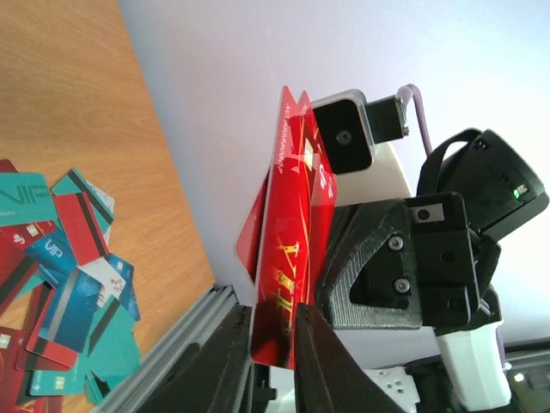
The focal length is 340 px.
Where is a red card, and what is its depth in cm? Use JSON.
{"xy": [81, 227], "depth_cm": 40.4}
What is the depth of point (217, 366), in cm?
6.0
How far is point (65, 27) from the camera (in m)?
0.488
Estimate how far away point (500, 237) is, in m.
0.255
